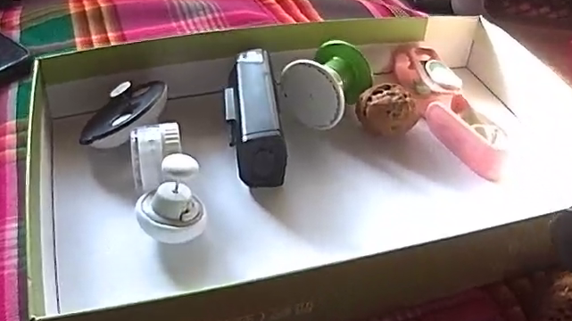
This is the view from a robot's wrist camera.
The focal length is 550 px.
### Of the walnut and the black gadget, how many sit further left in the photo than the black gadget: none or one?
None.

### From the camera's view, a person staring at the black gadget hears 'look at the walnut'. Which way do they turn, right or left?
Right.

